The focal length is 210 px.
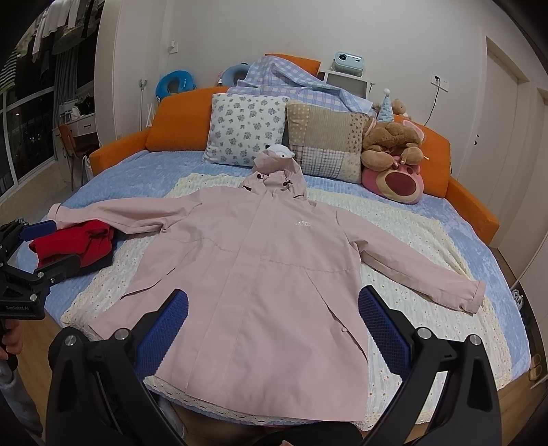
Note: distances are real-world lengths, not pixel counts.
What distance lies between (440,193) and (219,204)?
126.1 centimetres

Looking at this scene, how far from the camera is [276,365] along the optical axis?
29.4 centimetres

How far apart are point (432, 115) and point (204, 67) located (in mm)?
1681

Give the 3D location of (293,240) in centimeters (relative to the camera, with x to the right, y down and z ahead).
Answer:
(5.3, 3.2, 55.8)

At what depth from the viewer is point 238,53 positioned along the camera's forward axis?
1072mm

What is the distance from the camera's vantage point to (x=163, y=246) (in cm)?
50.3

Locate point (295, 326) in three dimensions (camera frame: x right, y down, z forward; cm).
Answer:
(4.1, 18.3, 36.4)

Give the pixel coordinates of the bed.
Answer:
(476, 243)

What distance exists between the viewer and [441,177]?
37.50 inches

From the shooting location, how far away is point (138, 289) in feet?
1.302

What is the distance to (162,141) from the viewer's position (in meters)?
1.123

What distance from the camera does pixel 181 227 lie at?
0.563m

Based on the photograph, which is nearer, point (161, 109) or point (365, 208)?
point (365, 208)

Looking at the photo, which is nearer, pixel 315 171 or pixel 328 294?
pixel 328 294

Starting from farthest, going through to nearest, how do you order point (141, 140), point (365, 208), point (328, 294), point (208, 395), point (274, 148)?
point (141, 140), point (274, 148), point (365, 208), point (328, 294), point (208, 395)

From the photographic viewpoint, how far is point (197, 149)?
115.1 centimetres

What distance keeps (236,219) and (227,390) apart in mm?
452

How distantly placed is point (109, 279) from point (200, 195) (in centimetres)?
41.7
